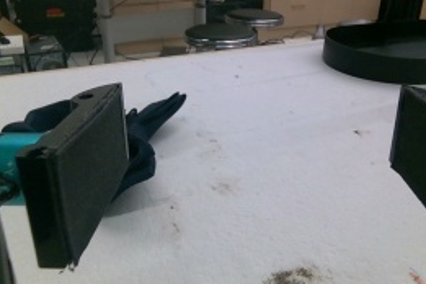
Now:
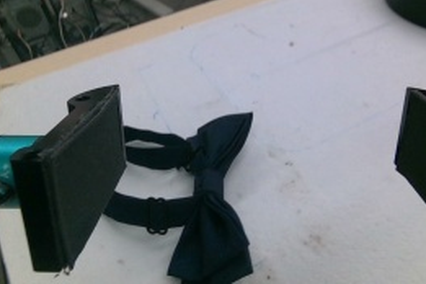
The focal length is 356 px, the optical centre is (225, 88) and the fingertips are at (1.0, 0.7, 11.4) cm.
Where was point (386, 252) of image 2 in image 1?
[287, 197]
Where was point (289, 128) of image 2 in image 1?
[220, 120]
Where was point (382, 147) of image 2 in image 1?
[300, 136]
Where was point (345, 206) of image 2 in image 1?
[257, 168]
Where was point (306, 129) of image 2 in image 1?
[234, 122]
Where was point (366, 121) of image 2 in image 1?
[289, 121]
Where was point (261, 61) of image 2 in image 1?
[208, 83]
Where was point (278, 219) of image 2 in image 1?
[192, 172]
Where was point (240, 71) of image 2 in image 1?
[187, 87]
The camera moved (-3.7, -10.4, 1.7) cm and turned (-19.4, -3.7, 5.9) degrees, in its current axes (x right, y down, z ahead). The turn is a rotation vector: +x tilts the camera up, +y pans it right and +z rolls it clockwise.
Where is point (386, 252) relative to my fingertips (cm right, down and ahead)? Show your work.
Match in image 1: (287, 197)
Lens distortion: small
With the camera's turn undone = (287, 197) rotated by (19.4, 3.7, -5.9) degrees = (313, 66)
Parallax in y = 66 − 252 = -186 px
Pixels from centre = 66 − 88 = -22 px
Depth = (focal length × move down − pixels from centre × move ahead) / parallax = (356 × (-10.4) − (-22) × 1.7) / (-186) = (-3702.4 − (-37.4)) / (-186) = -3665 / (-186) = 19.7 cm
Right of the camera ≈ 9.0 cm
Down from the camera ≈ 9.2 cm
Offset = (right, down, depth) − fingertips = (9.0, 9.2, 19.7) − (1.0, 0.7, 11.4) = (8.0, 8.5, 8.3) cm
Would the fingertips close on that exact spot? no
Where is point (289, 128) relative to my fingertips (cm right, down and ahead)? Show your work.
Match in image 1: (220, 120)
Lens distortion: small
With the camera's turn undone = (220, 120) rotated by (19.4, 3.7, -5.9) degrees = (240, -3)
Parallax in y = -3 − 128 = -131 px
Pixels from centre = -3 − 88 = -91 px
Depth = (focal length × move down − pixels from centre × move ahead) / parallax = (356 × (-10.4) − (-91) × 1.7) / (-131) = (-3702.4 − (-154.7)) / (-131) = -3547.7 / (-131) = 27.1 cm
Right of the camera = (x − centre x) × depth / focal length = (289 − 225) × 27.1 / 356 = 4.9 cm
Down from the camera = (y − centre y) × depth / focal length = (128 − 88) × 27.1 / 356 = 3.0 cm
Offset = (right, down, depth) − fingertips = (4.9, 3.0, 27.1) − (1.0, 0.7, 11.4) = (3.9, 2.3, 15.7) cm
Would the fingertips close on that exact spot? no
